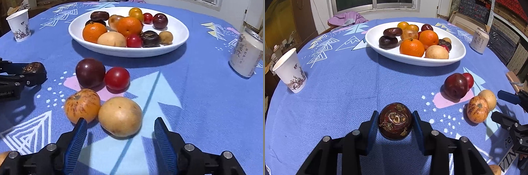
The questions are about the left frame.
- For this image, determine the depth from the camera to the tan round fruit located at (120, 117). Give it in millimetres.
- Looks like 126 millimetres.
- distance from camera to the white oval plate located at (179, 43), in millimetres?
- Roughly 206 millimetres.
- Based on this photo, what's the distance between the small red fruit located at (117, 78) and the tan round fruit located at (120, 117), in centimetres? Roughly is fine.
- Approximately 6 centimetres.
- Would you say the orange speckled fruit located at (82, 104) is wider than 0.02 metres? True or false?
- true
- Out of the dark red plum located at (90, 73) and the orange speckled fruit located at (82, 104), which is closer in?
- The orange speckled fruit is closer to the camera.
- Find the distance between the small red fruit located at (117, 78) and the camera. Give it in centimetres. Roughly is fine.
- Roughly 17 centimetres from the viewpoint.
